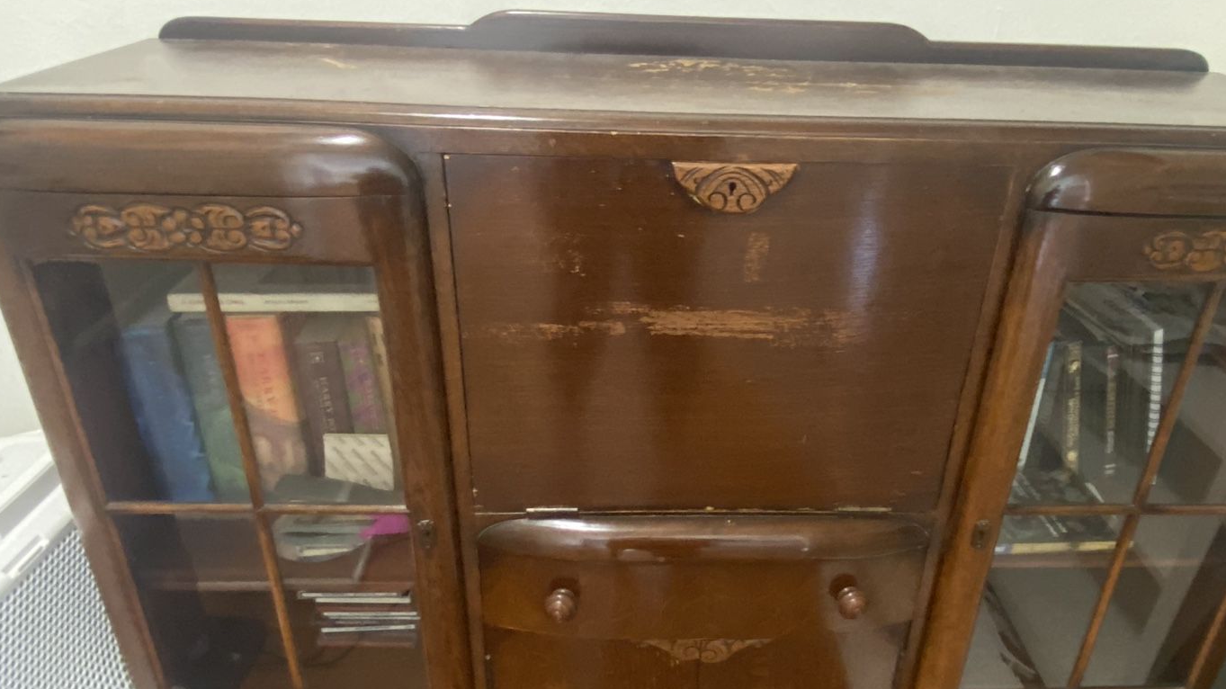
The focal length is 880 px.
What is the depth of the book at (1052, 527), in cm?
88.3
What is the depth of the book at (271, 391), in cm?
78.4
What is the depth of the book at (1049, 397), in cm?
85.5
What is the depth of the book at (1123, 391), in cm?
82.0
